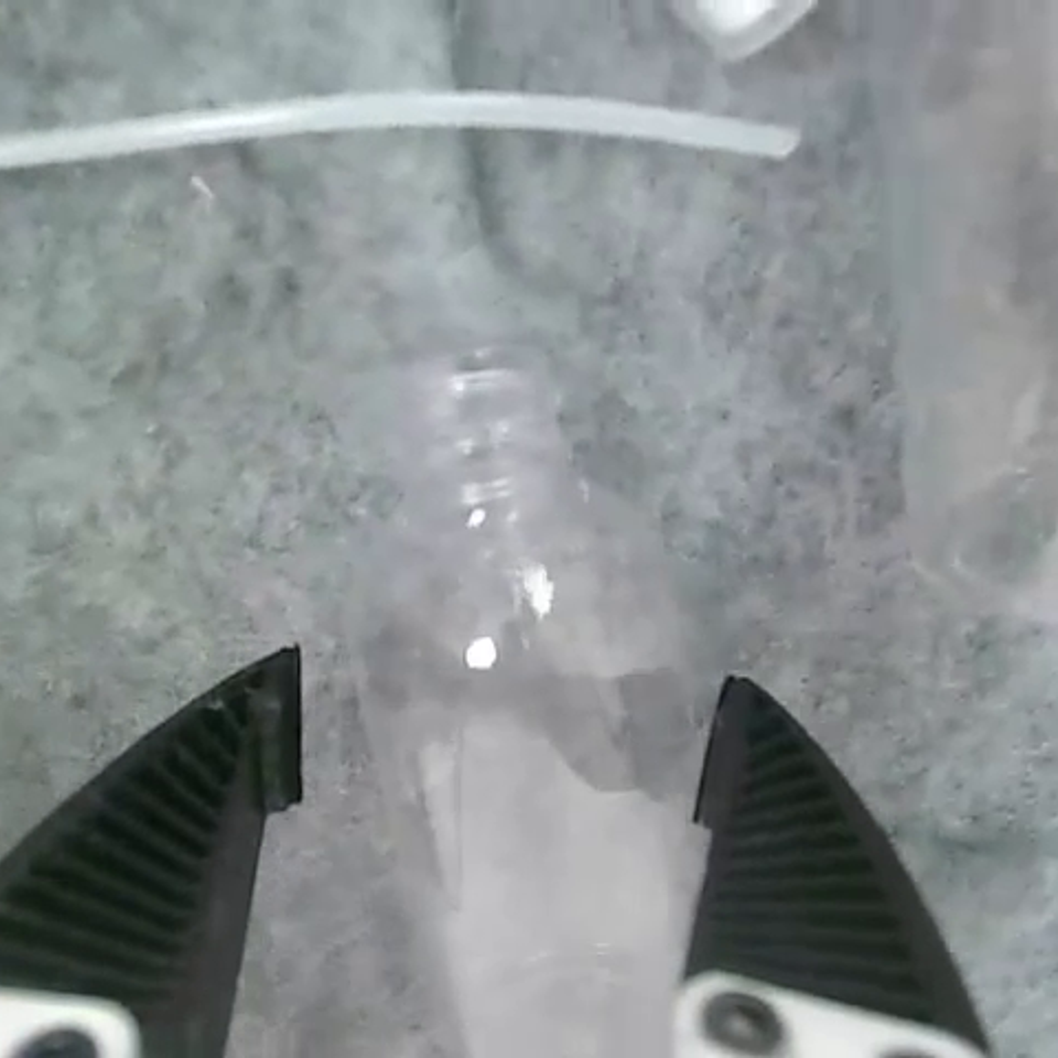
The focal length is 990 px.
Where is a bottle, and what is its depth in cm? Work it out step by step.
Location: (525, 673)
Opposite edges: (371, 742), (693, 675)
Span in the image = sqrt((693 - 371)^2 + (742 - 675)^2) = 329 px
True span: about 5.1 cm
Distance from the camera = focal length * true span / span in the image = 990 * 5.1 / 329 = 15.3 cm
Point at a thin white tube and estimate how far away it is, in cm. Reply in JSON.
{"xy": [609, 120], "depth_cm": 12.2}
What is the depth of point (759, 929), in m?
0.085
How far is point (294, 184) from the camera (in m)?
0.122
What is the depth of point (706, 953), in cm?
8.5
